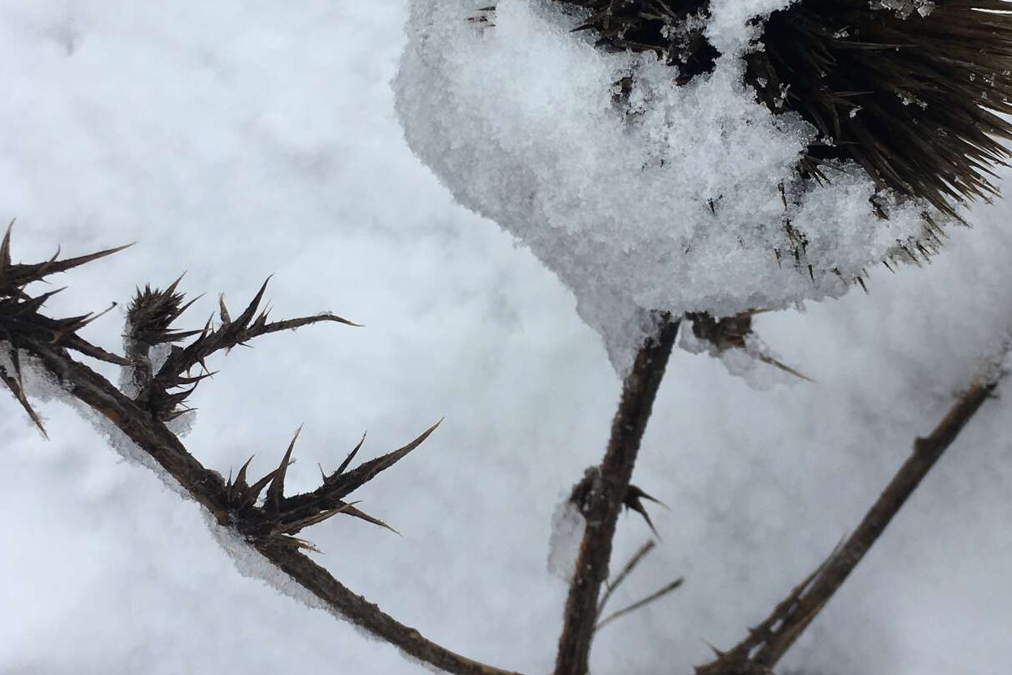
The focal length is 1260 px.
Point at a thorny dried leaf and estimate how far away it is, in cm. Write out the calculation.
Location: (196, 342)
Edge pixels: (142, 361), (343, 317)
Size in the image = √((343 - 142)² + (361 - 317)²) = 206 px
Physical size ≈ 1.5 cm
Distance = focal length × physical size / size in the image = 1260 × 1.5 / 206 = 9.2 cm
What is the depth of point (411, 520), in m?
0.158
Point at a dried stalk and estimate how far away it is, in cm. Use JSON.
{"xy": [595, 564], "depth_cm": 12.5}
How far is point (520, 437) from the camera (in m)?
0.159
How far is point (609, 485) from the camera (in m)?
0.122
